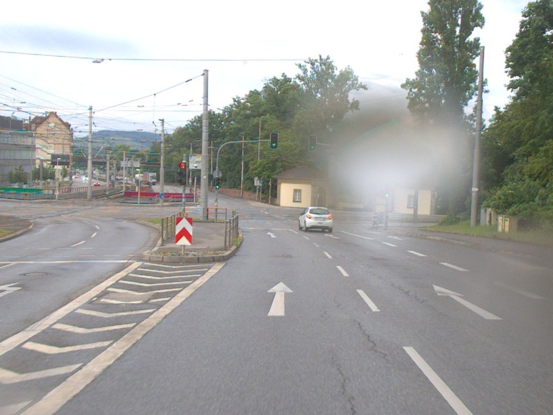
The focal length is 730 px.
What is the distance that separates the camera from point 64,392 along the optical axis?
621cm

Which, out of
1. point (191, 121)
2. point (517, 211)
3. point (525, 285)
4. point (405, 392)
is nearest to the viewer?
point (405, 392)

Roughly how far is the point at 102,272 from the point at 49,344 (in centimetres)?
941

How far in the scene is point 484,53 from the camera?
4563cm

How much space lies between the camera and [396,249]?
28.5 m

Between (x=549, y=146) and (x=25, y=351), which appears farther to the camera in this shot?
(x=549, y=146)

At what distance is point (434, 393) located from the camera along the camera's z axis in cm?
627

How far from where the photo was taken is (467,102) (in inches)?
2228

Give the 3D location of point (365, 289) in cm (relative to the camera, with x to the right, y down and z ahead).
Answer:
(176, 154, 1430)

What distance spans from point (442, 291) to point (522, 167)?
36585 millimetres

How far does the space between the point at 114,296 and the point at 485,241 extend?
2293 centimetres

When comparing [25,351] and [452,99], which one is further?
[452,99]

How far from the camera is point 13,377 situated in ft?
22.2

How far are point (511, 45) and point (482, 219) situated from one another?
57.8 feet

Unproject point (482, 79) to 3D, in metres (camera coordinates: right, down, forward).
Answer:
(15.80, -9.35, 55.55)

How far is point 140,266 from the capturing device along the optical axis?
66.7 ft

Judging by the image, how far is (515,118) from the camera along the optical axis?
185 feet

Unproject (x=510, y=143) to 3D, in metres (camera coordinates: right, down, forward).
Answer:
(18.87, -4.95, 58.30)

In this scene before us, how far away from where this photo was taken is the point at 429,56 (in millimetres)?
56162

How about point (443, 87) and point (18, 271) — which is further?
point (443, 87)

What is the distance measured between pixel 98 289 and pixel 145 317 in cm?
401

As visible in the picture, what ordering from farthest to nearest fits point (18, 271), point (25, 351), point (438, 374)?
1. point (18, 271)
2. point (25, 351)
3. point (438, 374)

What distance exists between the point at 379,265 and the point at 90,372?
1462 cm
